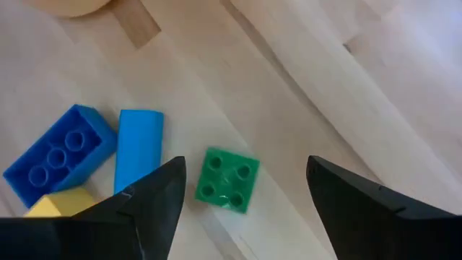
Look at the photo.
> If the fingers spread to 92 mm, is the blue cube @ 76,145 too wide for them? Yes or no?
no
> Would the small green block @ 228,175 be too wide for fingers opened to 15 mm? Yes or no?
yes
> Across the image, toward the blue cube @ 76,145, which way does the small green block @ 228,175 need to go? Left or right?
left
